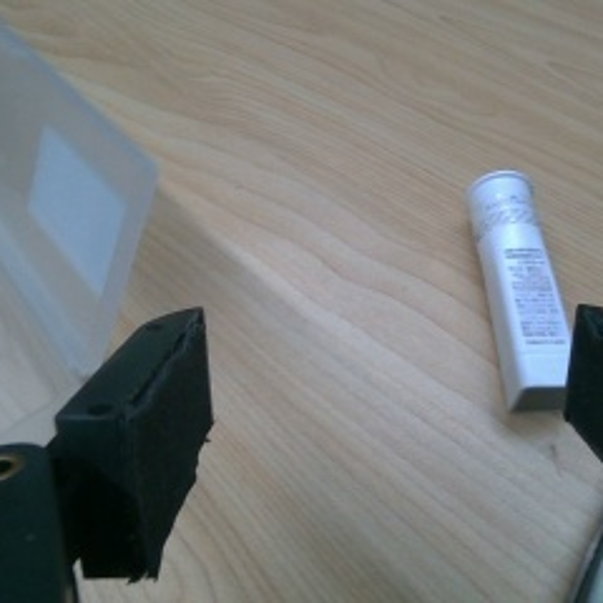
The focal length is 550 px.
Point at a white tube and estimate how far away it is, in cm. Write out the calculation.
Position in the image: (531, 332)
Edge pixels: (488, 297), (555, 284)
Apparent size = √((555 - 488)² + (297 - 284)²) = 68 px
Actual size ≈ 2.2 cm
Distance = focal length × actual size / apparent size = 550 × 2.2 / 68 = 17.8 cm
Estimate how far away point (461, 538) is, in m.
0.15
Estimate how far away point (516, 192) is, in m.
0.20
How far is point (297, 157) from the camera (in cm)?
25.4
